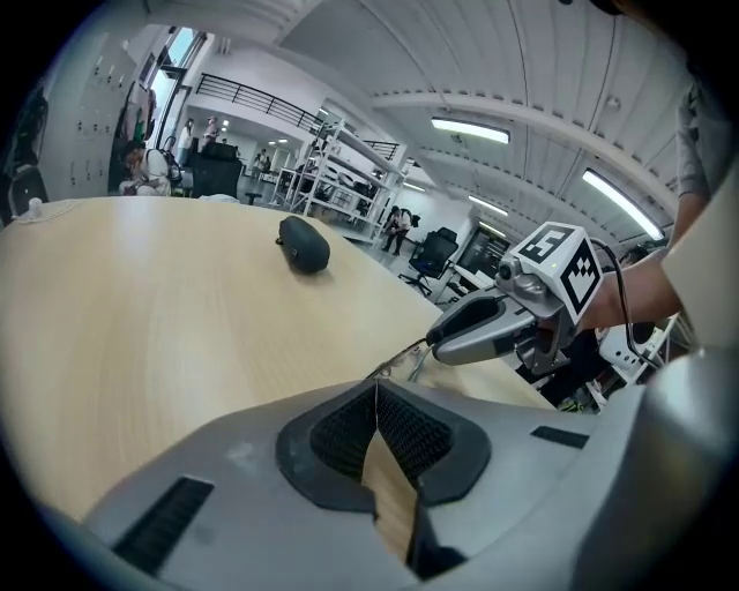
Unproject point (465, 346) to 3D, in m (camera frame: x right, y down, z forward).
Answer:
(0.080, 0.047, 0.140)

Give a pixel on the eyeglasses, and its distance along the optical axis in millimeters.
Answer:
[397,360], 190 millimeters

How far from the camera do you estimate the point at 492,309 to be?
0.614 feet

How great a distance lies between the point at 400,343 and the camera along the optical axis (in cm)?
22.2

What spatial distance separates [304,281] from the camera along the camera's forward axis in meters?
0.246

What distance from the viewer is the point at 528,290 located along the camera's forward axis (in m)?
0.135

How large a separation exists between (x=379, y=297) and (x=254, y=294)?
198 mm

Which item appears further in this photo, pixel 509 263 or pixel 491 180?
pixel 491 180

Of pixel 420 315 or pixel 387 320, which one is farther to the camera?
pixel 420 315

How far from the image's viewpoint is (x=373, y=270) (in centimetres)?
41.9

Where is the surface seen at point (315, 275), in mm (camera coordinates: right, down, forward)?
(-96, -30, 275)

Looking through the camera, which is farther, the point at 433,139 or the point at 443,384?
the point at 433,139

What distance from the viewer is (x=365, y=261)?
45.6 cm

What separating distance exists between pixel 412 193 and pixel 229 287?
21.043 feet

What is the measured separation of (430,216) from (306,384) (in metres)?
6.072

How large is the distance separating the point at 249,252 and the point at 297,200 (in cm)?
347.0

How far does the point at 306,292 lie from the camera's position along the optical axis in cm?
22.5

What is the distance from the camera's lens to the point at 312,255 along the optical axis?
0.238 m
